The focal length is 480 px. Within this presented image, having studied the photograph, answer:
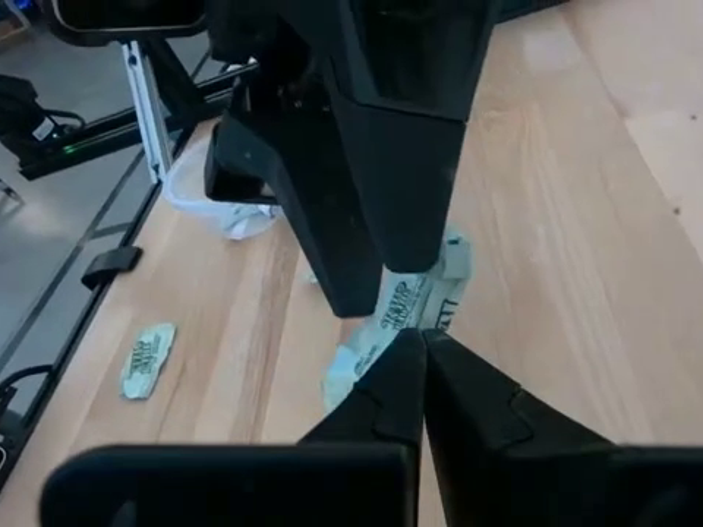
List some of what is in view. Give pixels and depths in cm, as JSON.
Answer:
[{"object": "sachet", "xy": [409, 311], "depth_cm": 12.1}]

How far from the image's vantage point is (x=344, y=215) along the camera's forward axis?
141 millimetres

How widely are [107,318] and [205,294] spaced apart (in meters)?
0.09

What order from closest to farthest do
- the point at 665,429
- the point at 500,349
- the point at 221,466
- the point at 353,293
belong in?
the point at 221,466
the point at 353,293
the point at 665,429
the point at 500,349

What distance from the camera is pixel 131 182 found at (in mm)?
2679

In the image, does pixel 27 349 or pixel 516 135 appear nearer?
pixel 516 135

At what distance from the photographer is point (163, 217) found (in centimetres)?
45.9

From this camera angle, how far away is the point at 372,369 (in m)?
0.08

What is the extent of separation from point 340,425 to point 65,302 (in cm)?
237.4

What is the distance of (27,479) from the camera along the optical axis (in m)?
0.30

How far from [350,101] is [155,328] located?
0.29 m

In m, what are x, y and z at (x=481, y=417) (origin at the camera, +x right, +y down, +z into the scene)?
(0.018, 0.021, 0.065)

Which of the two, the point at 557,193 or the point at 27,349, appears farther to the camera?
the point at 27,349

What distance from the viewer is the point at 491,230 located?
0.952ft

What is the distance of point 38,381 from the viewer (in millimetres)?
359

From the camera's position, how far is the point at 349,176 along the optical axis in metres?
0.15

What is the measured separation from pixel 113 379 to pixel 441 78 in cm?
31.6

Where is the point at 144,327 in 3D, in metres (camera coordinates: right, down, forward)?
(-0.153, 0.047, 0.359)
